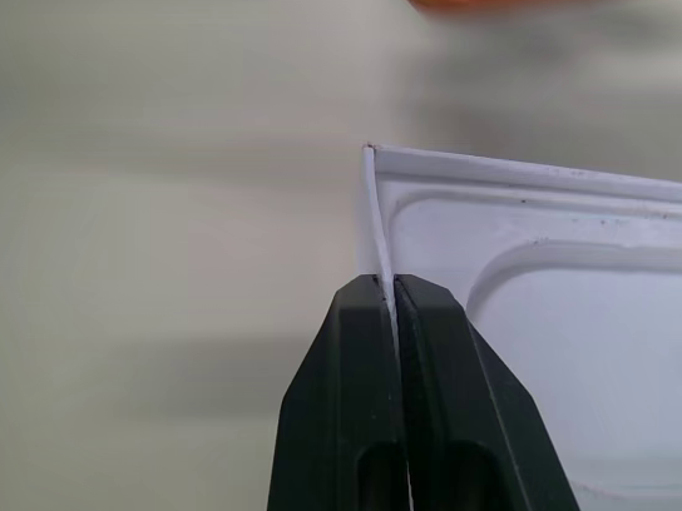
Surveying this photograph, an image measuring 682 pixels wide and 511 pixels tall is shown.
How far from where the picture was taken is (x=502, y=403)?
63mm

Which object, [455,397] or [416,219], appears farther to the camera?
[416,219]

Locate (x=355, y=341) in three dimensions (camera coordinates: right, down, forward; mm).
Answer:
(2, 12, 71)

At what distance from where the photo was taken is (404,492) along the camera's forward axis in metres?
0.063

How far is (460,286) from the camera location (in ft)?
0.357

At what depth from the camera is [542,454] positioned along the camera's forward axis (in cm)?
5.9

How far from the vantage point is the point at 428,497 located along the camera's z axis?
0.203 feet

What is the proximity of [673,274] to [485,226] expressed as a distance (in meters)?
0.054

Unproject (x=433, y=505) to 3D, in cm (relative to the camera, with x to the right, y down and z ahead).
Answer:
(1.2, 3.1, 6.1)

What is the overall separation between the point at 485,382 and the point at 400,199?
57 mm

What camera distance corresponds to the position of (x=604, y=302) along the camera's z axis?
0.118 m

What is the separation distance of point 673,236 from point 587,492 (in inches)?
2.92

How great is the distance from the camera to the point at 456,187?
118 mm

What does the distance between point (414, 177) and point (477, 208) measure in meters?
0.017

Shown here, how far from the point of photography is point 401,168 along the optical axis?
115 millimetres

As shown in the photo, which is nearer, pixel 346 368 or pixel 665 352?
pixel 346 368

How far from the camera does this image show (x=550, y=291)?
116mm

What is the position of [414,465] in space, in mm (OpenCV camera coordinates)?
(10, 28, 65)

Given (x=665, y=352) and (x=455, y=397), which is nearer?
(x=455, y=397)

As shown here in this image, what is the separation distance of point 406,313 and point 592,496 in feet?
0.174
